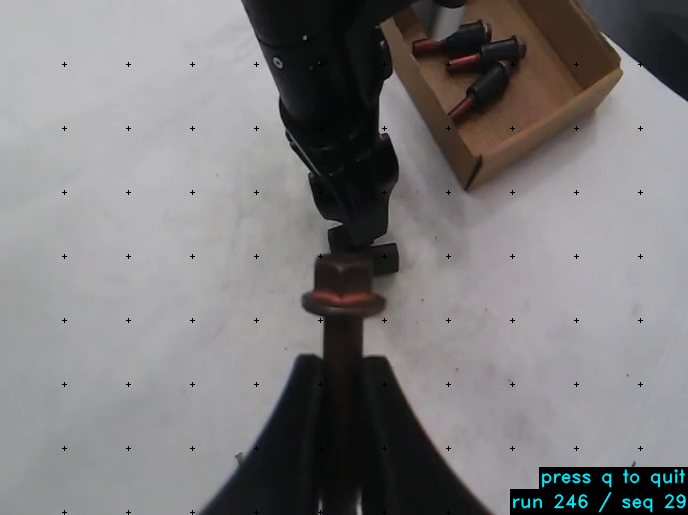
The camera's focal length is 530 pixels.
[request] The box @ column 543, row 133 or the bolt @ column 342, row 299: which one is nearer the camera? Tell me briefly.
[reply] The bolt, by the look of it.
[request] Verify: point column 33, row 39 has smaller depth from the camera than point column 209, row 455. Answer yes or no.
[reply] no
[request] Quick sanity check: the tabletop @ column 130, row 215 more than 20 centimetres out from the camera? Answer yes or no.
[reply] yes
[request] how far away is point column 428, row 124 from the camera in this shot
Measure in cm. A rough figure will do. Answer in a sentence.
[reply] It's roughly 36 centimetres from the lens.
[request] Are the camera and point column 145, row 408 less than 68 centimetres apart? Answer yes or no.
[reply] yes
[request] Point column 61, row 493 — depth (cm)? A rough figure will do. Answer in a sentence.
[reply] It's about 31 centimetres away.
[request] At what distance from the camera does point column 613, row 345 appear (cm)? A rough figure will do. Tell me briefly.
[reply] 33 centimetres or so.
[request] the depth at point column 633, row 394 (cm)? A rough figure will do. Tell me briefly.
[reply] Roughly 32 centimetres from the viewpoint.
